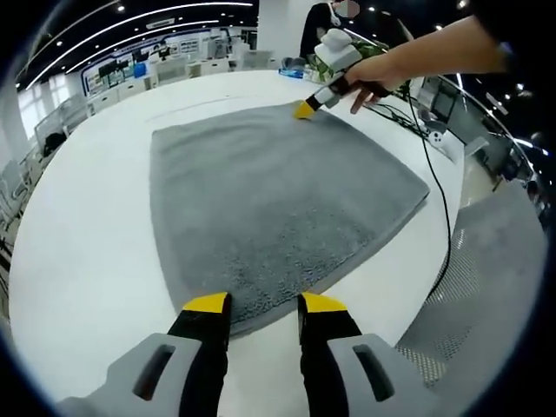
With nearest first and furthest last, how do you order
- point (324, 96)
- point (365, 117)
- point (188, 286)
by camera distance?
point (188, 286) → point (324, 96) → point (365, 117)

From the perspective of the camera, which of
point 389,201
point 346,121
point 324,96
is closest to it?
point 389,201

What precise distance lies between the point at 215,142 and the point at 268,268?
0.205 metres

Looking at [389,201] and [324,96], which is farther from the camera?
[324,96]

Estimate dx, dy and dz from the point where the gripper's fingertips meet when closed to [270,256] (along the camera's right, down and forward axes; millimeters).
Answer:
(1, -16, 13)

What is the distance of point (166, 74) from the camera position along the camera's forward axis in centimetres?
167.2

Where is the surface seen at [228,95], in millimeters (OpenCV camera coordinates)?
(-131, -337, 452)

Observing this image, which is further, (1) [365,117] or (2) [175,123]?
(1) [365,117]

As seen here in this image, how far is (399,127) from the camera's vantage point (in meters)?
0.450

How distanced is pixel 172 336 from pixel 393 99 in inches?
60.10

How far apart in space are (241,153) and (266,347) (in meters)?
0.211

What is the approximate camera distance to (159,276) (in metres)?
0.127

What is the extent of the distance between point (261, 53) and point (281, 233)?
2.980 meters

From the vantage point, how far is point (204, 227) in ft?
0.493

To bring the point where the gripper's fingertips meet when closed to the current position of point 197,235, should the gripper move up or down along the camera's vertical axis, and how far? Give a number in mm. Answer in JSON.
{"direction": "up", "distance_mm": 30}

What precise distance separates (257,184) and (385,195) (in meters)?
0.151

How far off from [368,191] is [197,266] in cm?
19.2

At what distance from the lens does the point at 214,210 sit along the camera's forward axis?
0.162 meters

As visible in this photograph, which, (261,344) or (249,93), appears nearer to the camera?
(261,344)

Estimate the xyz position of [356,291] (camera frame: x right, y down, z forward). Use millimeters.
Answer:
(70, 67, 133)

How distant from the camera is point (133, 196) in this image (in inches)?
7.14

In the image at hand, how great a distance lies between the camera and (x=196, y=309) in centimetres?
8.3

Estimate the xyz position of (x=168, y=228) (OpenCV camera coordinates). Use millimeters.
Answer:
(-97, 16, 152)

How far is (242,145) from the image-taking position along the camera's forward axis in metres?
0.242

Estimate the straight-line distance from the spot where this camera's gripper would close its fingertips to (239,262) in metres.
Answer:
0.027

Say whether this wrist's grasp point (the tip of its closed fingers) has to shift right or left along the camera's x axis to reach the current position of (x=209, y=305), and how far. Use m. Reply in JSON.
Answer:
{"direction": "left", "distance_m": 0.033}

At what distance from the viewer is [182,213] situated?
0.159 metres
